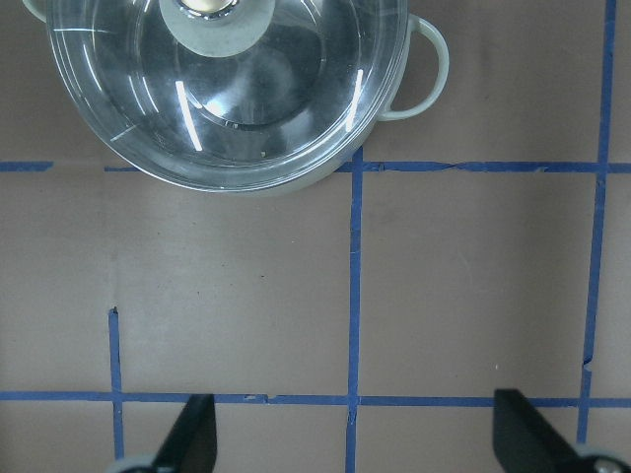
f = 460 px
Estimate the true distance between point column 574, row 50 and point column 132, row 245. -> approx. 467 millimetres
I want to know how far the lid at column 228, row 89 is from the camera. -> approx. 413 millimetres
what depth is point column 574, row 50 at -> approx. 429 millimetres
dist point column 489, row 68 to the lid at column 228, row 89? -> approx. 246 millimetres
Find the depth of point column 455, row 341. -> approx. 460 millimetres
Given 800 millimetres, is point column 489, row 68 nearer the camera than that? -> yep
